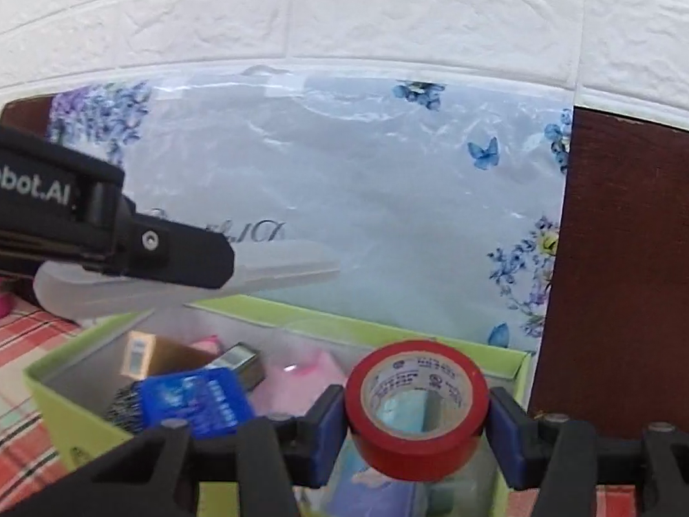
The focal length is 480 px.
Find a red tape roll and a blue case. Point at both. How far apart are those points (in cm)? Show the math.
Red tape roll: at (414, 364), depth ≈ 14.3 cm
Blue case: at (210, 399), depth ≈ 23.1 cm
Gap across the image ≈ 11.3 cm
Depth gap = 23.1 - 14.3 = 8.8 cm
Distance = sqrt(gap across the image^2 + depth gap^2) = sqrt(11.3^2 + 8.8^2) = 14.3 cm
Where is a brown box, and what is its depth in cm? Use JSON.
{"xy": [148, 352], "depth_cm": 26.2}
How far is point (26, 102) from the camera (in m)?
0.391
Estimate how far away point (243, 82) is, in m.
0.310
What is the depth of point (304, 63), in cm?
31.4
